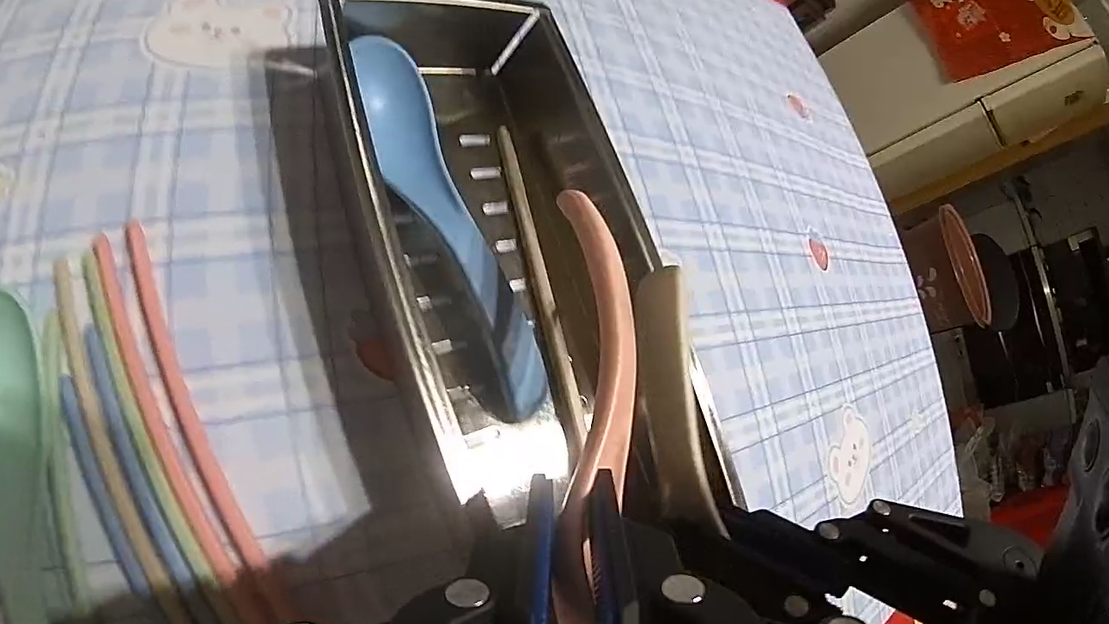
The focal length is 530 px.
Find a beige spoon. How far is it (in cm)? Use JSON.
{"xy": [673, 394], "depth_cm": 15.4}
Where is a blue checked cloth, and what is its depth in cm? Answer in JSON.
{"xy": [783, 238], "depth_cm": 31.2}
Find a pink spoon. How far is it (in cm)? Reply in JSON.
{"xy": [611, 343], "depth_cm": 13.1}
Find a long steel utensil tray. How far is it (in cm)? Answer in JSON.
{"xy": [605, 156], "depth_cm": 18.0}
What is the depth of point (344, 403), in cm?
15.1
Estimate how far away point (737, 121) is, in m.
0.322
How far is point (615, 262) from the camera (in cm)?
13.8
